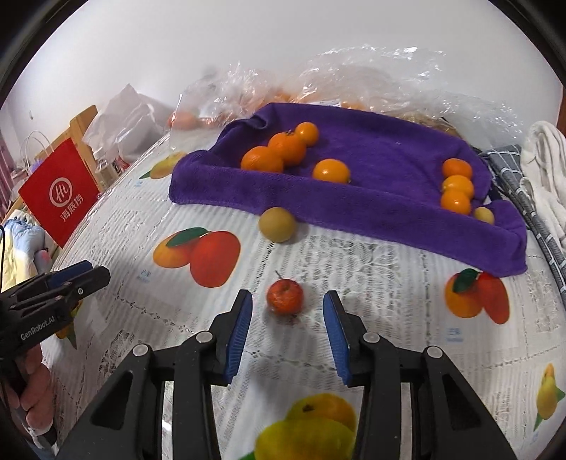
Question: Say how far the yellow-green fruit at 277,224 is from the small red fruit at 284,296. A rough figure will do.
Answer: 2in

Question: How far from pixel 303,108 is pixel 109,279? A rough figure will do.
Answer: 13in

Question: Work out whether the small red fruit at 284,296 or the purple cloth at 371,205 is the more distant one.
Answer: The purple cloth

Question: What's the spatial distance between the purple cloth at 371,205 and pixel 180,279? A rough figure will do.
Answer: 6in

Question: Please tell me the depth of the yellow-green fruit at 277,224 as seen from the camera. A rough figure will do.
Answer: 6in

